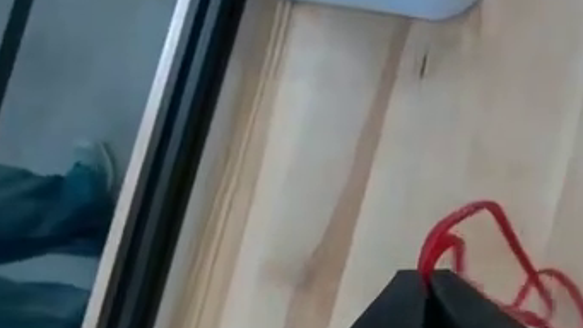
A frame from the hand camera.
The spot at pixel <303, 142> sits 284 millimeters from the camera.
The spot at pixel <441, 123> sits 254 millimeters from the camera.
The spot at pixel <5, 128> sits 1668 millimeters from the camera.
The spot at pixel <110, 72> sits 1535 millimeters from the camera.
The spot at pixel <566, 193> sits 224 millimeters from the camera.
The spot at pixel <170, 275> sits 303 millimeters from the camera.
